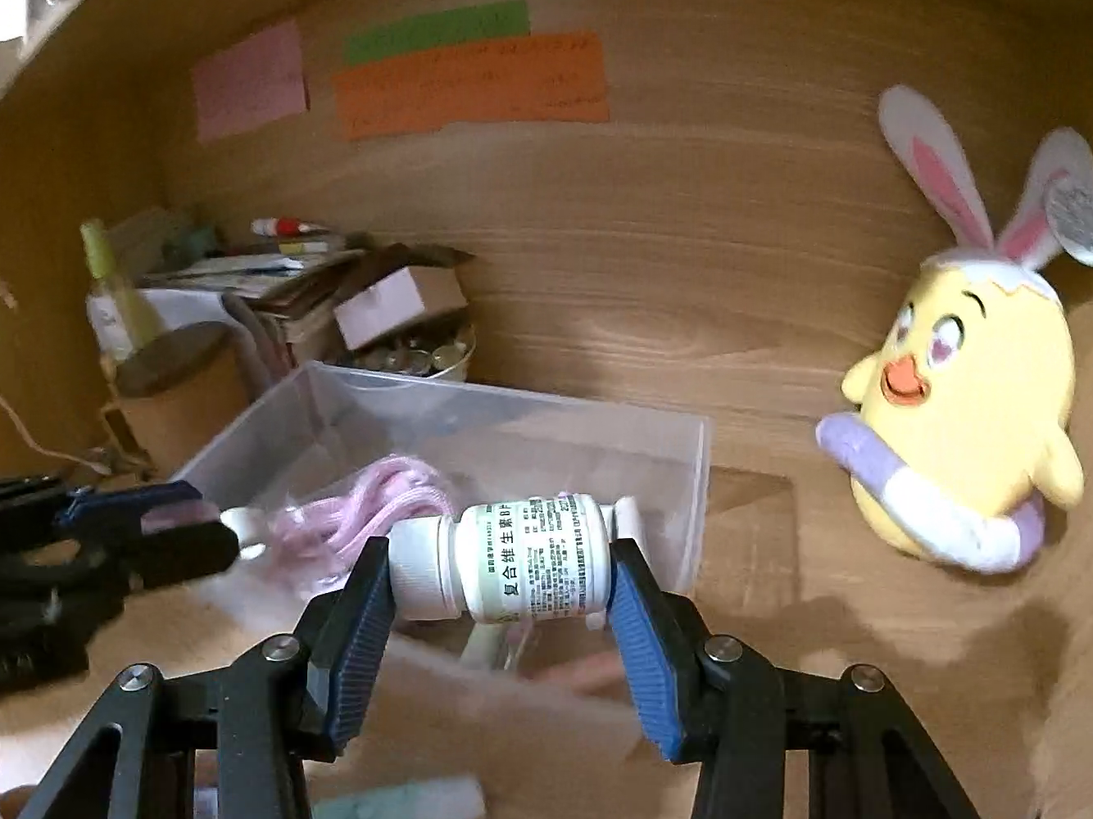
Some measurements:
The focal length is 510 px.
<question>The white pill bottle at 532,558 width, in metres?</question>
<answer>Approximately 0.028 m</answer>
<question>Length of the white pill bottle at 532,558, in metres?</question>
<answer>Approximately 0.049 m</answer>
